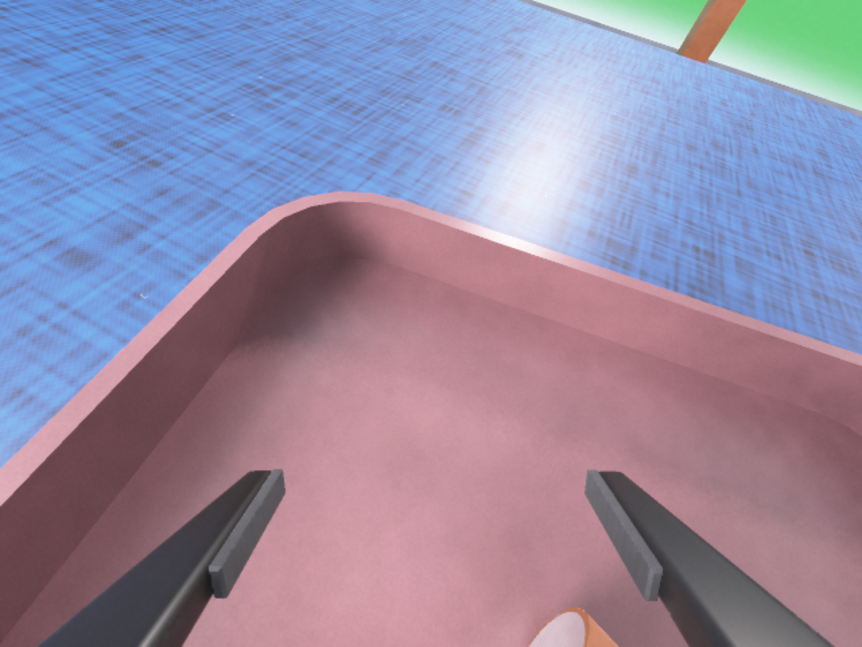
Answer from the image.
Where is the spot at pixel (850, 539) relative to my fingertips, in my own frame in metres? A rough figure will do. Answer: Right 0.16 metres, then down 0.06 metres, then forward 0.04 metres
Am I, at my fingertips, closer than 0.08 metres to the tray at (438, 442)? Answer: Yep
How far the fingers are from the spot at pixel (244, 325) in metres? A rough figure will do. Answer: About 0.10 metres
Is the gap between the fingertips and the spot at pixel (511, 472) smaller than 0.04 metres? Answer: Nope
